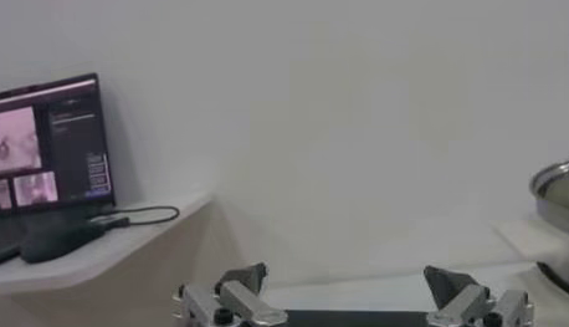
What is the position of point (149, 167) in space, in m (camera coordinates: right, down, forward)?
(-0.262, 0.008, 0.841)

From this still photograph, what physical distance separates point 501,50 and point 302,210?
43.9 cm

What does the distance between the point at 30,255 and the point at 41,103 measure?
0.404m

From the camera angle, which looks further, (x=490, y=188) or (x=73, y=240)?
(x=490, y=188)

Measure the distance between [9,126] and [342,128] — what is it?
2.176 ft

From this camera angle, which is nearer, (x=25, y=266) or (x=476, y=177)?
(x=25, y=266)

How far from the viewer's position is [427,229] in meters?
0.701

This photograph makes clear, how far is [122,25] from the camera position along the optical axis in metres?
0.819

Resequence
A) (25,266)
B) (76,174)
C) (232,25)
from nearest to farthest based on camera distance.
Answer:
(25,266) → (232,25) → (76,174)

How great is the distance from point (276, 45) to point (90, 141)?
1.307ft

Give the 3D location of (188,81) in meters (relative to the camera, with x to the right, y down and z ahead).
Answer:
(-0.177, -0.153, 0.795)

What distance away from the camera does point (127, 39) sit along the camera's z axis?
2.689ft

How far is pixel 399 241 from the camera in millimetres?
717

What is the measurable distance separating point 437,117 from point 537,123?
6.36 inches

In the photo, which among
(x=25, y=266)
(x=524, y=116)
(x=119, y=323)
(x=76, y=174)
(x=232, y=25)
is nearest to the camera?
(x=25, y=266)

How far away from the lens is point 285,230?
2.549ft

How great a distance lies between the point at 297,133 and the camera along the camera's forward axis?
747mm

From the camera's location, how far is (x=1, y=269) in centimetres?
55.6

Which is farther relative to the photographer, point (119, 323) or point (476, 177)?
point (119, 323)

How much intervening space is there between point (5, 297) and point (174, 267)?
1.426 ft

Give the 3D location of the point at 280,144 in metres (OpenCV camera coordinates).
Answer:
(-0.006, -0.034, 0.759)

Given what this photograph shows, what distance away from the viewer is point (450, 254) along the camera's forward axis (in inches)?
27.34

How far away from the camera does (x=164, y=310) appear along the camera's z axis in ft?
2.868
